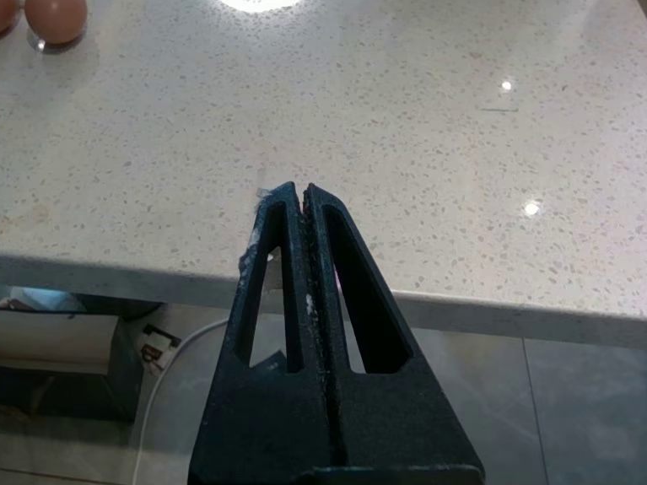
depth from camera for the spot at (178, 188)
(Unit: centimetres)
Roughly 33.2 centimetres from the viewpoint.
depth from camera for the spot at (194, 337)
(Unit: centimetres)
Roughly 120.2 centimetres from the viewpoint.
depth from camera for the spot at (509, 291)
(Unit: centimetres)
Roughly 31.9 centimetres from the viewpoint.
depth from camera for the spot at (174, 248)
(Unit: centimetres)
Roughly 30.8 centimetres from the viewpoint.
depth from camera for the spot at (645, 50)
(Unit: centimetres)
Roughly 46.1 centimetres from the viewpoint.
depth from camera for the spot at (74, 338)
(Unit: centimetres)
Roughly 89.7 centimetres from the viewpoint.
